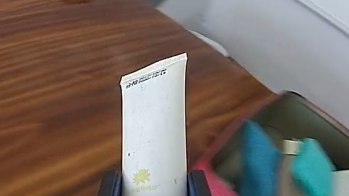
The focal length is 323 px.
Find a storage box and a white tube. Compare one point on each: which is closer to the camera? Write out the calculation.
Storage box: pixel (292, 105), depth ≈ 31.8 cm
White tube: pixel (155, 152), depth ≈ 11.6 cm
Comparison: 11.6 < 31.8
Closer: white tube
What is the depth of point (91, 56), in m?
0.395
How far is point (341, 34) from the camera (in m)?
1.038
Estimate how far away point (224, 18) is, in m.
1.482
